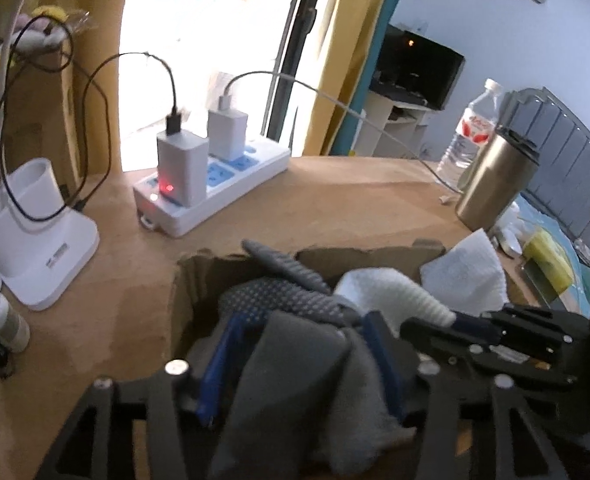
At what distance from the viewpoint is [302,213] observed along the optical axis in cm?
28.5

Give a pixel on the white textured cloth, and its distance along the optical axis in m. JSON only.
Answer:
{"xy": [389, 287], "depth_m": 0.147}

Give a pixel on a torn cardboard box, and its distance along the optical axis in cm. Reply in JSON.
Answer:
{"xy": [345, 254], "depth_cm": 15.3}

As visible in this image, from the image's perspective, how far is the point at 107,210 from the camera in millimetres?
221

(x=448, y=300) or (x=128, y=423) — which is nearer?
(x=128, y=423)

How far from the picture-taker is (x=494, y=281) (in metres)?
0.177

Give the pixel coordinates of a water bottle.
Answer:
[471, 139]

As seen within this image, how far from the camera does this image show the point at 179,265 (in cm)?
11.9

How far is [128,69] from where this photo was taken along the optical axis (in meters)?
1.165

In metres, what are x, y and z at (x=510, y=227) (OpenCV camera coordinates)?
(0.370, -0.026, 0.347)

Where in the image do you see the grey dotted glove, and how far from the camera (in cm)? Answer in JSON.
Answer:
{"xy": [273, 298], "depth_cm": 12.3}

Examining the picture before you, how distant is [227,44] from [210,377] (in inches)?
65.08

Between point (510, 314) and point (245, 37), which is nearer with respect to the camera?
point (510, 314)

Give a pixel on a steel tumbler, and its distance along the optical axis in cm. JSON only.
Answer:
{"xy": [493, 179], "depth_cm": 29.0}

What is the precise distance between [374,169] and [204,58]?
1465mm

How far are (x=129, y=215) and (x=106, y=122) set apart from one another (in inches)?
6.21

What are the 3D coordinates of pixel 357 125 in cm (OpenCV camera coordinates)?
(27.1, -50.3, 106.5)

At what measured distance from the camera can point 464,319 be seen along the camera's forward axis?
0.416 feet

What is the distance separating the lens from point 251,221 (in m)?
0.258

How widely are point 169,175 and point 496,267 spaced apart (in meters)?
0.286

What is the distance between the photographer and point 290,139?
1.182m

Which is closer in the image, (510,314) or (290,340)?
(290,340)
